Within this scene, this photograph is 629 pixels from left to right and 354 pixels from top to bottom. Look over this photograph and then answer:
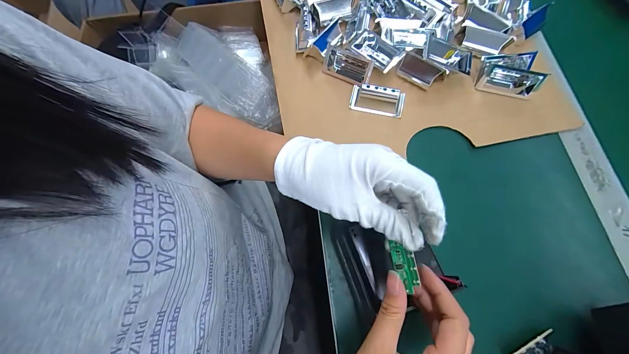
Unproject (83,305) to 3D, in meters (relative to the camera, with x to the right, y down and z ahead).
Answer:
(-0.149, 0.082, 0.170)

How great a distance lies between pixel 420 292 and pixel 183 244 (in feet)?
0.650

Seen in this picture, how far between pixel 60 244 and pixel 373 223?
207 millimetres

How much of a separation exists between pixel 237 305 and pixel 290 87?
0.277m

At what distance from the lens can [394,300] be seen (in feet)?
0.656

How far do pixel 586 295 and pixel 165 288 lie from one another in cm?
39.3

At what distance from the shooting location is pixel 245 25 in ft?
2.496

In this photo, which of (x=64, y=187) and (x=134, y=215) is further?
(x=134, y=215)

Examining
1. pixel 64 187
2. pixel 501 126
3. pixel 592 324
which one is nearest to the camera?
pixel 64 187

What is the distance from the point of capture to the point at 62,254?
16.3cm

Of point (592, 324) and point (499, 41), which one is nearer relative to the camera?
point (592, 324)

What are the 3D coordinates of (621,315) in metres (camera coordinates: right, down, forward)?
(0.263, 0.119, 0.227)

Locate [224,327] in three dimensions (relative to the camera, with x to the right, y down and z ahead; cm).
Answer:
(-8.8, 14.8, 25.9)

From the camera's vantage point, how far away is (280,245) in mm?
434

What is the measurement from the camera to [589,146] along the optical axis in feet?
1.029

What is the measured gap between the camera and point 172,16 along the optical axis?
2.402ft

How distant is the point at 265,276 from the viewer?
365 millimetres

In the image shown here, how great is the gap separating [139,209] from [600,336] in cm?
40.8

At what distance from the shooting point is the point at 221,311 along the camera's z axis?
0.831ft

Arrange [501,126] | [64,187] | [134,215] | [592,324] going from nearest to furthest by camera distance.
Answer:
[64,187], [134,215], [592,324], [501,126]

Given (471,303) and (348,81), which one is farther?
(348,81)

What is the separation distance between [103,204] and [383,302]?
0.685 feet

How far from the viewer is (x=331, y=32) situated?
0.382 m
